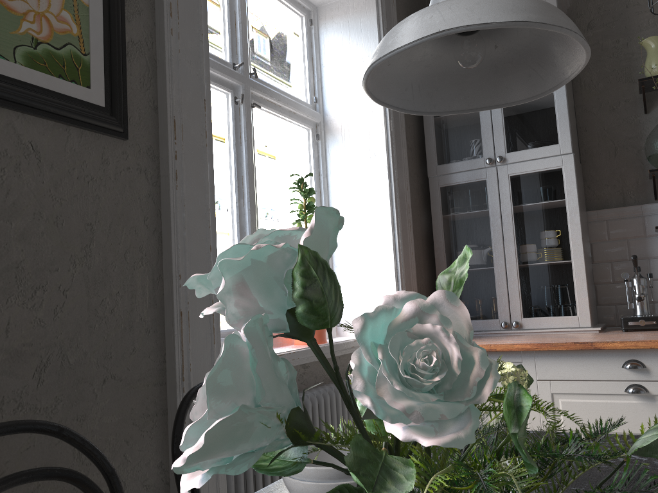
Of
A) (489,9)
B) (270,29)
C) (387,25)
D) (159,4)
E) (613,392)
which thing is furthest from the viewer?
(270,29)

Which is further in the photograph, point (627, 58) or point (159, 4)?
point (627, 58)

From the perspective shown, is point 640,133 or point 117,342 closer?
point 117,342

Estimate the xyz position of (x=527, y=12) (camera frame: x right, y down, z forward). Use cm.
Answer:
(25, -33, 81)

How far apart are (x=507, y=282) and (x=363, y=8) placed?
168cm

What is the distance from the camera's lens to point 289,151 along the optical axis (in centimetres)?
944

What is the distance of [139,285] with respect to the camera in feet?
4.82

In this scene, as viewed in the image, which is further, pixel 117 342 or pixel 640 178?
pixel 640 178

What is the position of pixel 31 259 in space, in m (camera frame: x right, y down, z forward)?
(-0.69, 0.03, 1.22)

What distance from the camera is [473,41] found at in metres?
0.96

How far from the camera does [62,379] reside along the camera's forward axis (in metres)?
1.25

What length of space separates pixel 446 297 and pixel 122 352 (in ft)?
4.33

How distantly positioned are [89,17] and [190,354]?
0.90 metres

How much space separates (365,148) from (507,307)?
1.15m

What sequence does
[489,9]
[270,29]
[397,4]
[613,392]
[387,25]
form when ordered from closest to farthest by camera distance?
[489,9]
[613,392]
[387,25]
[397,4]
[270,29]

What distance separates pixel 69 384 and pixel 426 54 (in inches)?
40.9

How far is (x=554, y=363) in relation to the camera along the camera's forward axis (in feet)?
8.27

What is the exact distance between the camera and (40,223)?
4.09 feet

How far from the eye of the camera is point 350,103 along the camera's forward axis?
122 inches

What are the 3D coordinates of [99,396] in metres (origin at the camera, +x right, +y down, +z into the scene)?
(-0.59, 0.35, 1.33)

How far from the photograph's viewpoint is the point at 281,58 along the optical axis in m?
9.50

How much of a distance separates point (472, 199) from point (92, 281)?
2293mm

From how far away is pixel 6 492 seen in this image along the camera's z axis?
1.13m
